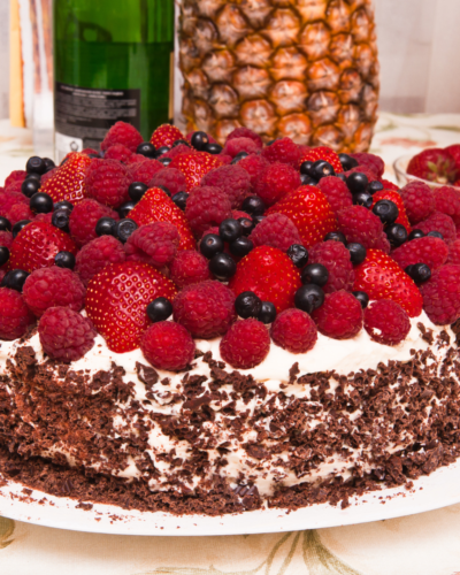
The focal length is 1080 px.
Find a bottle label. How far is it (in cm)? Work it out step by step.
Location: (90, 115)
Edges: (55, 128), (139, 97)
Size in pixels = √((139 − 55)² + (128 − 97)²) = 90 px
Actual size ≈ 5.5 cm
Distance from the camera = focal length × actual size ÷ size in pixels = 1080 × 5.5 ÷ 90 = 66.0 cm
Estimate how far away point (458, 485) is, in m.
0.389
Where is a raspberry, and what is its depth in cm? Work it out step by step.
Location: (53, 290)
Edges: (23, 291), (85, 290)
Size in pixels = √((85 − 23)² + (291 − 290)²) = 62 px
Actual size ≈ 2.2 cm
Distance from the camera = focal length × actual size ÷ size in pixels = 1080 × 2.2 ÷ 62 = 38.3 cm
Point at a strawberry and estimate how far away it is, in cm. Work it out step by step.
Location: (124, 301)
Edges: (105, 338), (146, 263)
Size in pixels = √((146 − 105)² + (338 − 263)²) = 85 px
Actual size ≈ 3.0 cm
Distance from the camera = focal length × actual size ÷ size in pixels = 1080 × 3.0 ÷ 85 = 38.1 cm
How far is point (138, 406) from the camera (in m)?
0.376
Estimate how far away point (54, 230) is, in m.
0.415
